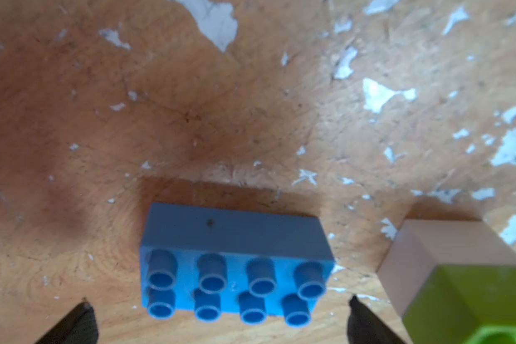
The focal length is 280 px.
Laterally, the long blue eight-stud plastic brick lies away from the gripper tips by 5 millimetres to the right.
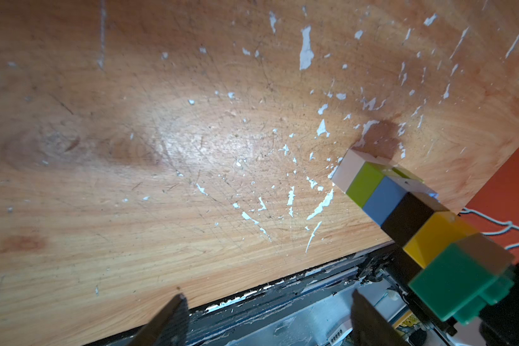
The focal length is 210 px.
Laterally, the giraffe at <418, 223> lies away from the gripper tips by 102 millimetres to the right.
